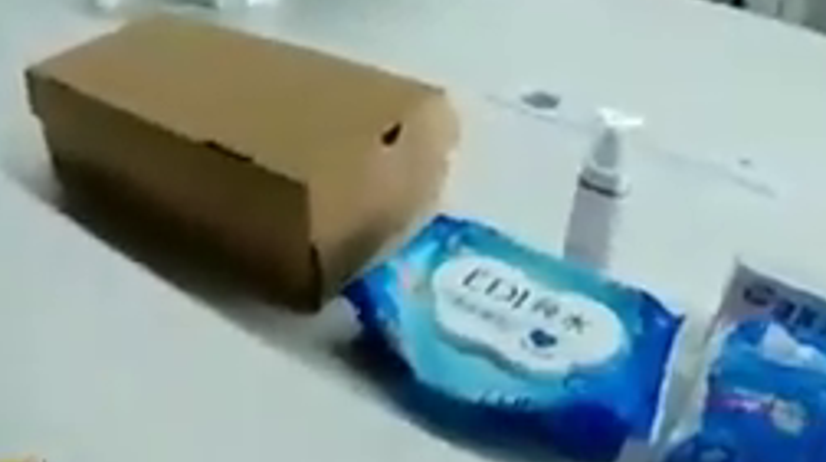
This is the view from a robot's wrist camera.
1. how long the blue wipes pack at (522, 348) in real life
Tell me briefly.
Roughly 6.6 inches at its longest.
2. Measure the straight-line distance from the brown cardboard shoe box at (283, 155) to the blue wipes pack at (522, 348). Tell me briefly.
roughly 6.6 inches
